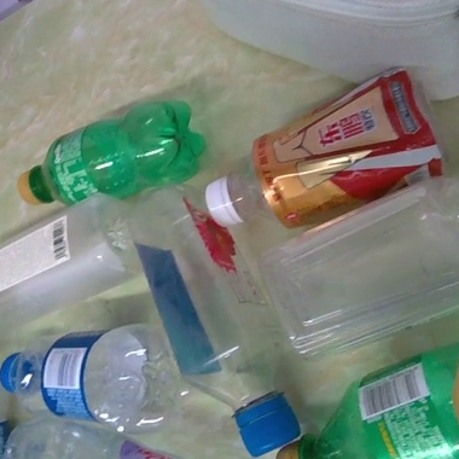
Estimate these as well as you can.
Query: From where the fingers are now, what move reaches the green bottle at pixel (388, 417)? Give all three directions.
Result: Right 7.3 centimeters, down 9.2 centimeters, forward 7.0 centimeters.
